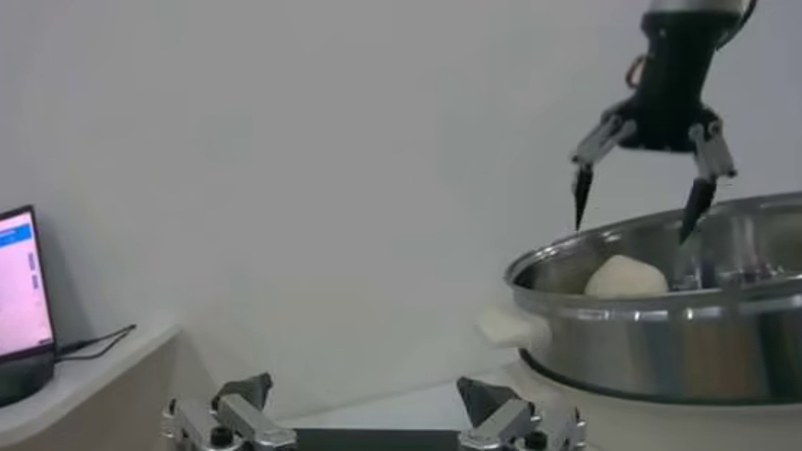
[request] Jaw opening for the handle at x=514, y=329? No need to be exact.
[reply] 6 cm
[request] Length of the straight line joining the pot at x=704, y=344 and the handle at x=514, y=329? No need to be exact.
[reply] 12 cm
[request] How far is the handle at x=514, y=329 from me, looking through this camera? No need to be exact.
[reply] 36 cm
